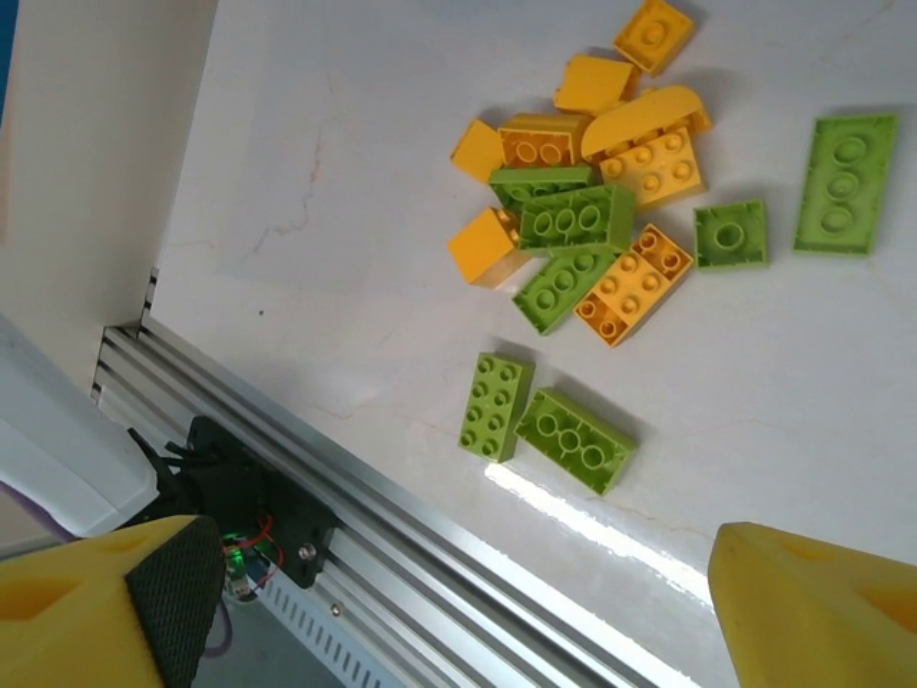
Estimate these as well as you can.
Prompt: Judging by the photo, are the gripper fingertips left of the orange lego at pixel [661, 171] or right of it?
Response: Left.

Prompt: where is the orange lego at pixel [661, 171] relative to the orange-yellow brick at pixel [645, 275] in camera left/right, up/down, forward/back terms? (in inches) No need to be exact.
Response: Right by 0 inches / up by 2 inches / back by 0 inches.

